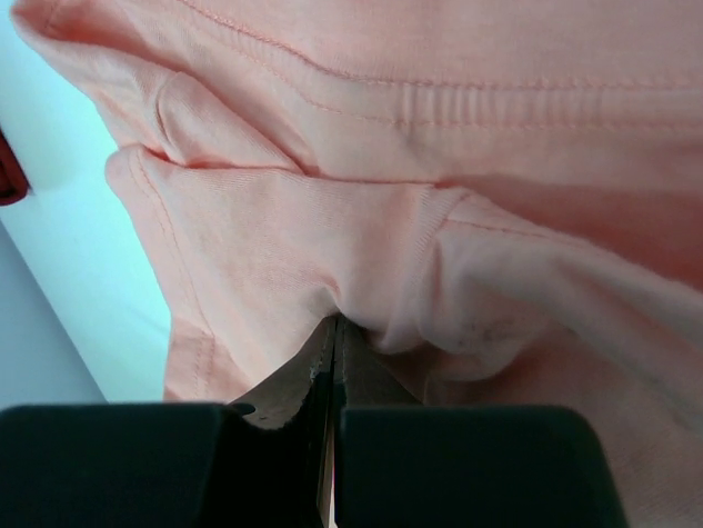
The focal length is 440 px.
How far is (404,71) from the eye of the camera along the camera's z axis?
100mm

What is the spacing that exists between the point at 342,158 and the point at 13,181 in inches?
13.97

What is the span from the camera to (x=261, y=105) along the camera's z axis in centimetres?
13.4

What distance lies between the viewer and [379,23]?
100 millimetres

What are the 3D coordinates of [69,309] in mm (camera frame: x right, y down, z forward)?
(-331, 53, 513)

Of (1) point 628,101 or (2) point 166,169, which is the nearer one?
(1) point 628,101

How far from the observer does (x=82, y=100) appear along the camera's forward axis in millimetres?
211

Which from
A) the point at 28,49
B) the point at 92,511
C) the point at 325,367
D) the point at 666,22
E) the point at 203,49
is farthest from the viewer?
the point at 28,49

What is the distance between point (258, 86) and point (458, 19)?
0.07 metres

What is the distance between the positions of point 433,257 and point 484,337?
0.02 metres

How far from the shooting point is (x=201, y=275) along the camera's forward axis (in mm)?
187

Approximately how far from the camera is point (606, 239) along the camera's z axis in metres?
0.09

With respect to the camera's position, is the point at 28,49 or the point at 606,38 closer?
the point at 606,38

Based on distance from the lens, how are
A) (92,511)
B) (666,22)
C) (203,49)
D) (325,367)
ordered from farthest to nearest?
1. (203,49)
2. (325,367)
3. (666,22)
4. (92,511)

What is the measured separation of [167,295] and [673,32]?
216 millimetres

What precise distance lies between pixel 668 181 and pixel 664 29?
26mm

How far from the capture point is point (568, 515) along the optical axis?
2.9 centimetres

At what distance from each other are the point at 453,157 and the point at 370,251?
0.03m

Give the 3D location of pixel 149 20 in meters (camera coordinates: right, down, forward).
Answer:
(-0.069, -0.083, 0.149)

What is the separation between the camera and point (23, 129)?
0.29 meters

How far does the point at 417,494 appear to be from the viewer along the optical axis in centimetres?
3.0

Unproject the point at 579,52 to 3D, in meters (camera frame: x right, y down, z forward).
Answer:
(0.042, -0.039, 0.080)

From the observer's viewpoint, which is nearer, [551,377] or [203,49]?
[551,377]
